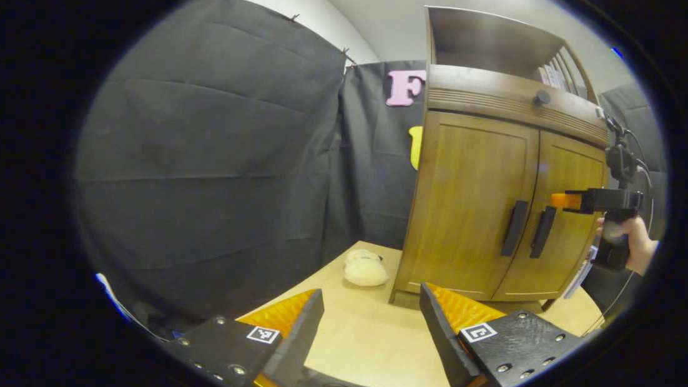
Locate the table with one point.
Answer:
(365, 346)

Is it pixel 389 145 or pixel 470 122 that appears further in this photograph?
pixel 389 145

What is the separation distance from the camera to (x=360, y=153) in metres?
1.530

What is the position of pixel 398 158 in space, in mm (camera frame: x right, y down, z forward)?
(403, -301, 1438)

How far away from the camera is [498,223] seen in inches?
13.63

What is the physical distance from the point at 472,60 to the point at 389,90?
3.270ft

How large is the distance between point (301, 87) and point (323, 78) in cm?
28.7

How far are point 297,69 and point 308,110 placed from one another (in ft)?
1.306

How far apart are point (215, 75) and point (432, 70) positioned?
112.4 centimetres

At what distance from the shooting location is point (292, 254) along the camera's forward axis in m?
1.404

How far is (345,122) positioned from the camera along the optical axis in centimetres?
157.3

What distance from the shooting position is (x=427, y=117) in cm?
39.1

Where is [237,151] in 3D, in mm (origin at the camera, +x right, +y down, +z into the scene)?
(-625, -264, 1025)

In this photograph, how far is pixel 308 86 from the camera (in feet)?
4.432

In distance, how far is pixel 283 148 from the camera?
1.279 m

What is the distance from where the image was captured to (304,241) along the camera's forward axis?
1.491 meters

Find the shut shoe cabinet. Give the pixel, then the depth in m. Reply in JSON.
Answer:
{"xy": [496, 209], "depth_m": 0.346}

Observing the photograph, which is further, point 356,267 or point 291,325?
point 356,267

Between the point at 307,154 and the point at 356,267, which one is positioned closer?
the point at 356,267
